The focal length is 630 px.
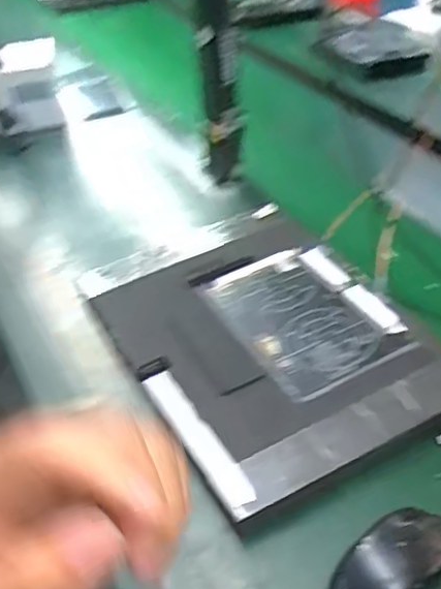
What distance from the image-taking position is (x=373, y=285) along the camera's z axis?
63.7 cm

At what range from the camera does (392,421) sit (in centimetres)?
51.1

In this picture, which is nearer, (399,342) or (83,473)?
(83,473)

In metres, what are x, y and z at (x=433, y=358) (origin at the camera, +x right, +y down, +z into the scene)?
(0.201, 0.060, 0.573)

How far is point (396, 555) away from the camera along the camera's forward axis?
421 mm

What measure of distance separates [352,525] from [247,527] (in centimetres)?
8.3

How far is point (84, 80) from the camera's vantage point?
4.066 ft

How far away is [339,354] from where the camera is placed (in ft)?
1.897

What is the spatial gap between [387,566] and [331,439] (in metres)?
0.116

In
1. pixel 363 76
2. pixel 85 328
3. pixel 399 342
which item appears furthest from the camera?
pixel 363 76

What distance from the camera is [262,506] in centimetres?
46.9

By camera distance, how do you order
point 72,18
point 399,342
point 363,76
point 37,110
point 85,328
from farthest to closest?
point 72,18 → point 363,76 → point 37,110 → point 85,328 → point 399,342

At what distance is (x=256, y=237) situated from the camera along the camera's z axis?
73.8 cm

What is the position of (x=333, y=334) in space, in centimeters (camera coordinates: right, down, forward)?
(11.0, 3.9, 59.9)

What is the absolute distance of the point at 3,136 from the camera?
1.091 m

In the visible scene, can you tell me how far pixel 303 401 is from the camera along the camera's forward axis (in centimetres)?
54.5

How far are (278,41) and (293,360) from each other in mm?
1079

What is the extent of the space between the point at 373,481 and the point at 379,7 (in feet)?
5.176

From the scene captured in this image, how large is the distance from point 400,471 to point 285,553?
11.9 centimetres

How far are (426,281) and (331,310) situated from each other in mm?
138

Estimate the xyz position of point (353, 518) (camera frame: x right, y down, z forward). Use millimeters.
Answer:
(105, 177, 472)

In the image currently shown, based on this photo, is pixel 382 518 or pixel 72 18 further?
pixel 72 18

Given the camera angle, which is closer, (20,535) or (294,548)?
(20,535)
